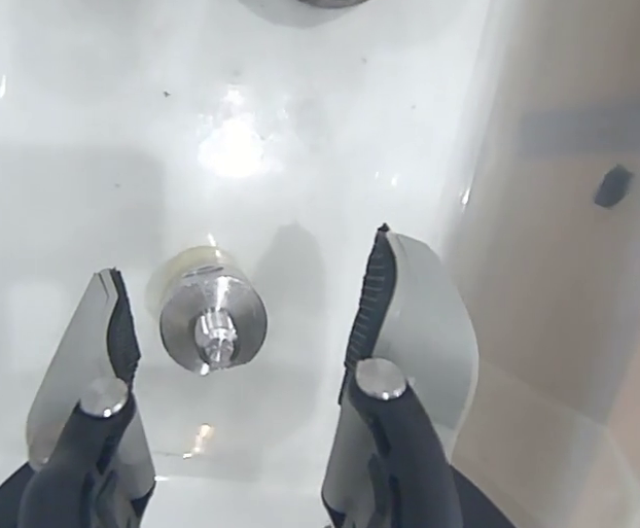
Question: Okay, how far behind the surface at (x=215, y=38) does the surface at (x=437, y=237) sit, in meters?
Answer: roughly 0.032 metres

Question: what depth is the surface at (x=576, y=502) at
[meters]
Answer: roughly 0.119 metres

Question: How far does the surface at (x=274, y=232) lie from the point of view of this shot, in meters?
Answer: roughly 0.160 metres

